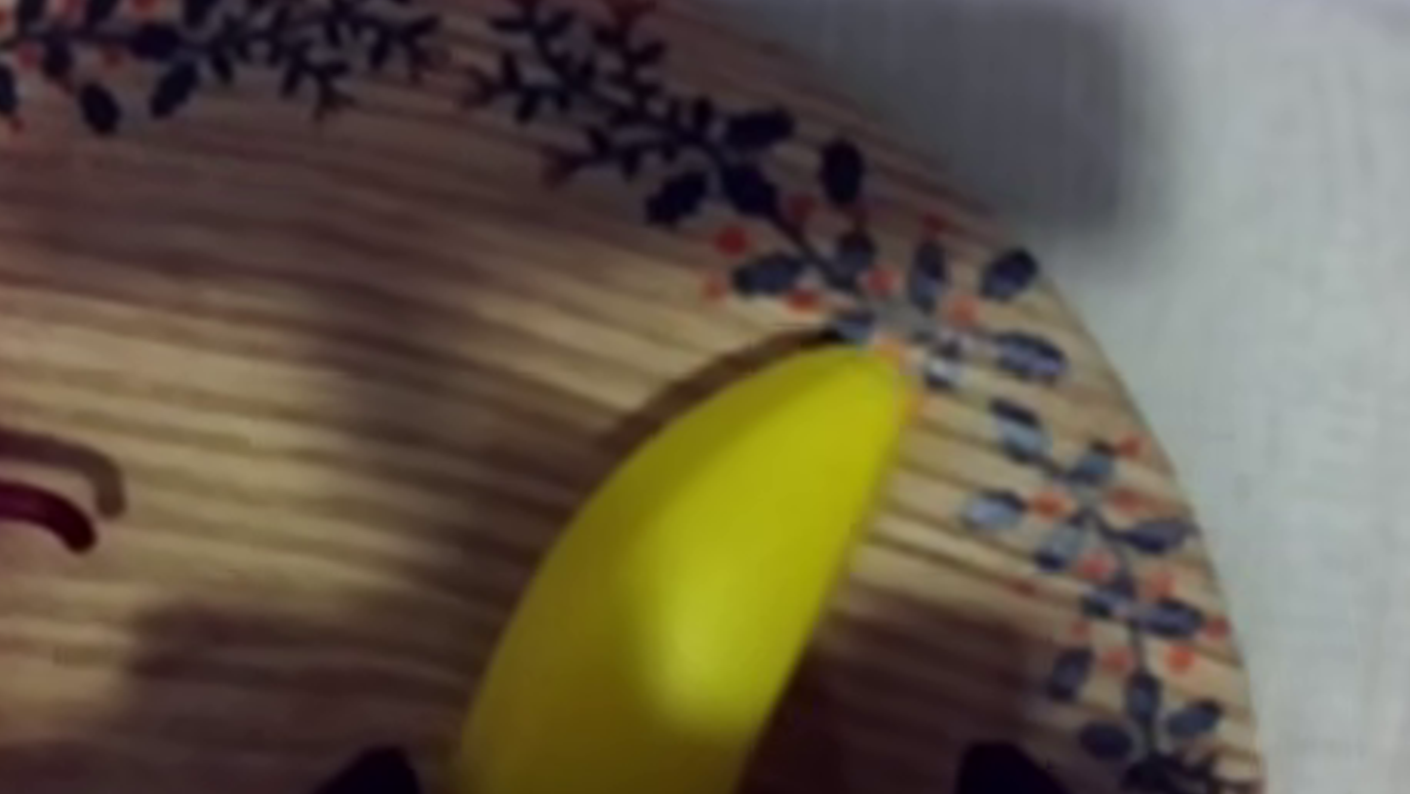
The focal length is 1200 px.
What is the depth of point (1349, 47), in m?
0.146
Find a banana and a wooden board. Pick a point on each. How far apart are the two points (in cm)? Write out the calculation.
Banana: pixel (669, 610), depth ≈ 11.7 cm
Wooden board: pixel (340, 241), depth ≈ 12.9 cm
Gap across the image ≈ 5.7 cm
Depth gap = 12.9 - 11.7 = 1.2 cm
Straight-line distance = sqrt(gap across the image^2 + depth gap^2) = sqrt(5.7^2 + 1.2^2) = 5.8 cm
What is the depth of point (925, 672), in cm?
14.2
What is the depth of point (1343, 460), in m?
0.154
